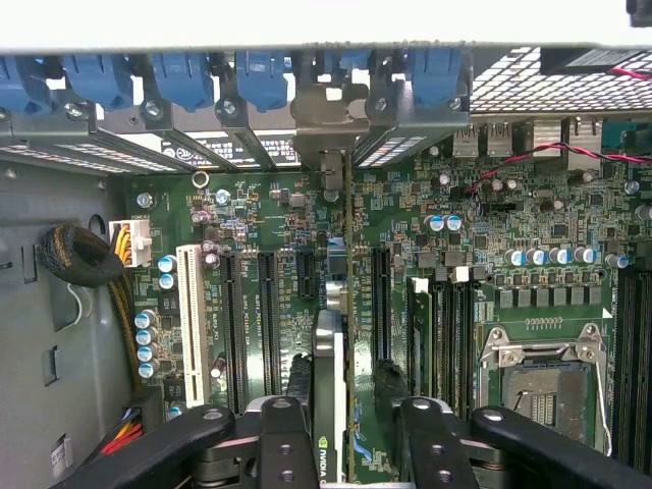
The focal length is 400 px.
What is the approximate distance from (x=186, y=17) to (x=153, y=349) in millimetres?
190

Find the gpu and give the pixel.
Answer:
[328, 408]

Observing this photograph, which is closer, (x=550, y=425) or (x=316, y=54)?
(x=316, y=54)

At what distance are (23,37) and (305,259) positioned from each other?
16.3cm

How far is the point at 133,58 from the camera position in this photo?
0.323 feet

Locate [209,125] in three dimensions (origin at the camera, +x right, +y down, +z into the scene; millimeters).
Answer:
(-33, -35, 114)

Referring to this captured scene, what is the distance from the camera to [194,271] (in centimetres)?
20.7

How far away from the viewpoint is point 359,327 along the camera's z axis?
0.23 metres

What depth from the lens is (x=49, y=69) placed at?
99 mm

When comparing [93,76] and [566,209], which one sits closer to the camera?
[93,76]

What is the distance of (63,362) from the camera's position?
169mm

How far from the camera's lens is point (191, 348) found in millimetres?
210

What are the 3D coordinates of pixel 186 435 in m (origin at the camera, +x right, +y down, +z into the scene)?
(-0.031, 0.041, 0.088)

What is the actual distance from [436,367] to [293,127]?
0.552 feet

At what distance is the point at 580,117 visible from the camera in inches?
7.45

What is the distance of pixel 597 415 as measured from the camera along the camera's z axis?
0.23 meters

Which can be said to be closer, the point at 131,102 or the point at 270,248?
the point at 131,102

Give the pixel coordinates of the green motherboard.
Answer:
(489, 219)

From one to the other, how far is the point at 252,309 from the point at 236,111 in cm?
13.5

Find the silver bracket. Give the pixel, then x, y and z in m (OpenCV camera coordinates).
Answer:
[328,111], at (0.001, -0.037, 0.109)
